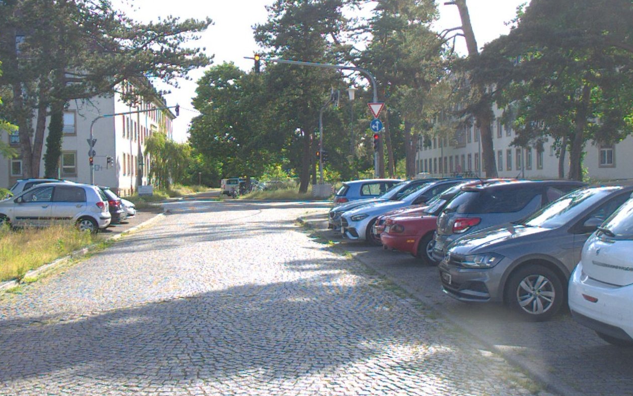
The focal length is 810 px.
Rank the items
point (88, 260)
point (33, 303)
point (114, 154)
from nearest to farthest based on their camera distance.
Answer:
point (33, 303), point (88, 260), point (114, 154)

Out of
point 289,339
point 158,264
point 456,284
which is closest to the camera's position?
point 289,339

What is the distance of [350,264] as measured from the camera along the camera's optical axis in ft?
50.7

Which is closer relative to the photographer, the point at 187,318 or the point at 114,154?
the point at 187,318

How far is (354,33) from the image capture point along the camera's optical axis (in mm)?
62631

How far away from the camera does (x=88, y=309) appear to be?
9790 mm

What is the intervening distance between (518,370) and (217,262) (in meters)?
9.00

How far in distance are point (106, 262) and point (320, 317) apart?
25.6 ft

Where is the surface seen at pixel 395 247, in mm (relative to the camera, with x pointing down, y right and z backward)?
(864, 1438, -14979)

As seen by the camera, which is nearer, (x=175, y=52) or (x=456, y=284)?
(x=456, y=284)

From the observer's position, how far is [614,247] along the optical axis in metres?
6.93

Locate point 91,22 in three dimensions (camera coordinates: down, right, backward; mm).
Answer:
(-8708, -11696, -41475)

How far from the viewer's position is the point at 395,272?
543 inches

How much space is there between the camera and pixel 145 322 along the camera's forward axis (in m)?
8.70

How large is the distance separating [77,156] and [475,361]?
67557 millimetres

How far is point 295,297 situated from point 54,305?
314 cm

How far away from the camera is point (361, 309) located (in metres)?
9.68

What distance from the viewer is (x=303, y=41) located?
64.3 metres

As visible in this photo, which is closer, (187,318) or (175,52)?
(187,318)

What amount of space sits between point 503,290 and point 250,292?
355 centimetres

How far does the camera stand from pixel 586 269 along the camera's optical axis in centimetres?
753

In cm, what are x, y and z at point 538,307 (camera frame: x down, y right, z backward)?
(115, 245, -921)

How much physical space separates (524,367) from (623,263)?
1142mm
